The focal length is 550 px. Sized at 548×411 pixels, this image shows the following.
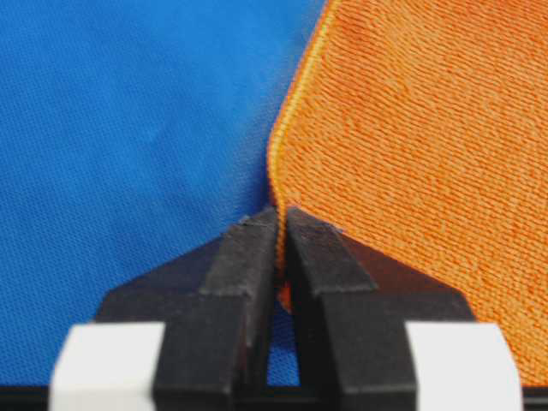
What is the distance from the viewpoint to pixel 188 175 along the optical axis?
181 mm

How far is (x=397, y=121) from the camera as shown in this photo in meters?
0.186

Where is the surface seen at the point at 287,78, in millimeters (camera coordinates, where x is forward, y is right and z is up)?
(192, 8, 44)

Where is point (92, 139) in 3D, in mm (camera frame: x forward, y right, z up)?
(185, -58, 21)

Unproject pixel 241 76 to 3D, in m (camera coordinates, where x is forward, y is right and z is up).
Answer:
(0.192, -0.008, 0.044)

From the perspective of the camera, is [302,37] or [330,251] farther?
[302,37]

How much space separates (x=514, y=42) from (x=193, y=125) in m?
0.116

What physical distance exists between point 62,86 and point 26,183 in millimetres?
38

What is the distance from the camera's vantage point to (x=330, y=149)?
0.185m

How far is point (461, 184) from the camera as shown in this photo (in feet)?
0.595

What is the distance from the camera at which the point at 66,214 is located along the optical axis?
0.176 metres

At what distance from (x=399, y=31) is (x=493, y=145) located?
52mm

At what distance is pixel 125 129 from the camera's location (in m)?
0.186

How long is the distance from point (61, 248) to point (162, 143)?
47mm

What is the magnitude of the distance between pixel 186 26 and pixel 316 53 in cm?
4.9

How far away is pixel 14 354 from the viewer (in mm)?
161

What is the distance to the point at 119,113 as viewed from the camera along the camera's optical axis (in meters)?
0.188

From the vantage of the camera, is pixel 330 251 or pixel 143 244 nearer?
pixel 330 251

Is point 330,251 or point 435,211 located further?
point 435,211

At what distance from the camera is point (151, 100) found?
0.622 ft

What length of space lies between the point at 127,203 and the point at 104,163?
0.64 inches
